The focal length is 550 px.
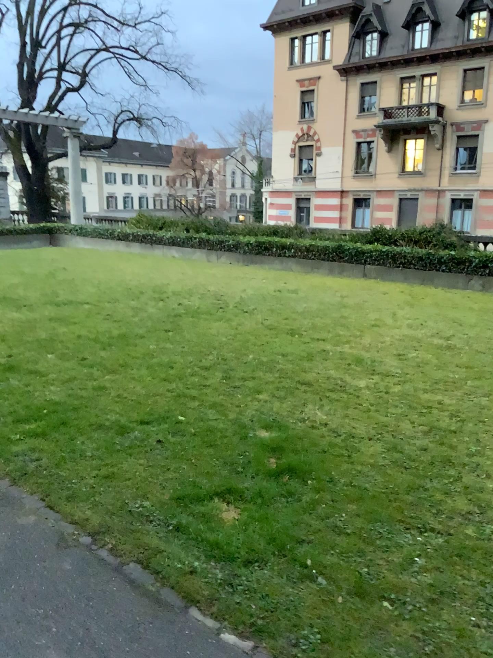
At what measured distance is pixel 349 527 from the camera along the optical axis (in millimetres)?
2572

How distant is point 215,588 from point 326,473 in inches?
42.8

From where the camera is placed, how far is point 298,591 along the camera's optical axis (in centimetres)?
214

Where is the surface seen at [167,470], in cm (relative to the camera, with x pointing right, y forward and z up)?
(-45, 312, -85)

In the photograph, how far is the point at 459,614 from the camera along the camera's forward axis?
78.8 inches

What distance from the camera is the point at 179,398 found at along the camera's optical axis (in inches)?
167

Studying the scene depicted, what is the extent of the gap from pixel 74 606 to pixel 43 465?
126 centimetres

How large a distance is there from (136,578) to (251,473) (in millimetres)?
988

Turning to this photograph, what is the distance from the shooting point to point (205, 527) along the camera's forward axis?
8.43 ft

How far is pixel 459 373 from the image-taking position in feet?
15.9

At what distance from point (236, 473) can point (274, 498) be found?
0.35m

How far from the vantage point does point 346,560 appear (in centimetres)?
234

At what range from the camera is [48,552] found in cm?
240

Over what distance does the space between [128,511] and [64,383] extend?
2091mm

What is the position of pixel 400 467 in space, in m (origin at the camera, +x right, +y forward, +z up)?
(0.89, 3.13, -0.83)

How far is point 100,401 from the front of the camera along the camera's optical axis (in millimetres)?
4160

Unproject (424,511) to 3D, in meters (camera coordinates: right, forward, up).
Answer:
(0.88, 2.69, -0.93)
